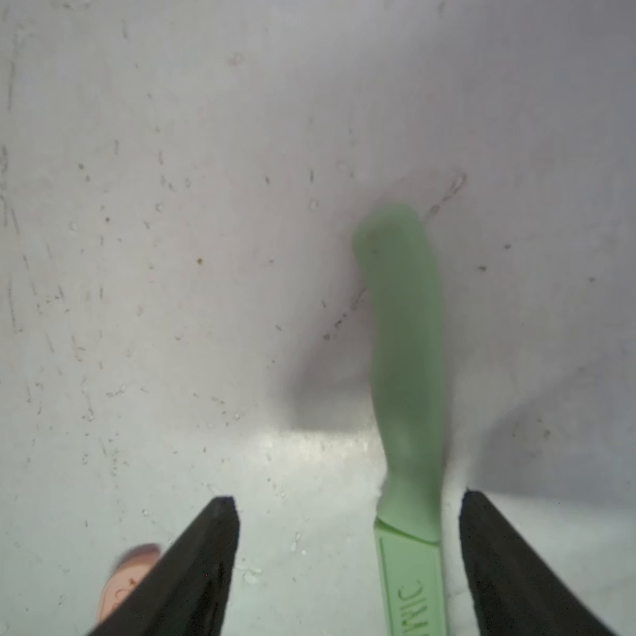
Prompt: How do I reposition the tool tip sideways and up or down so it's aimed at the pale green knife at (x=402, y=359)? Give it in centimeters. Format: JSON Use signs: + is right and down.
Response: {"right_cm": 1.6, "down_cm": -3.3}

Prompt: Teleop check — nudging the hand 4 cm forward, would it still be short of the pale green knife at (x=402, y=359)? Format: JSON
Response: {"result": false}

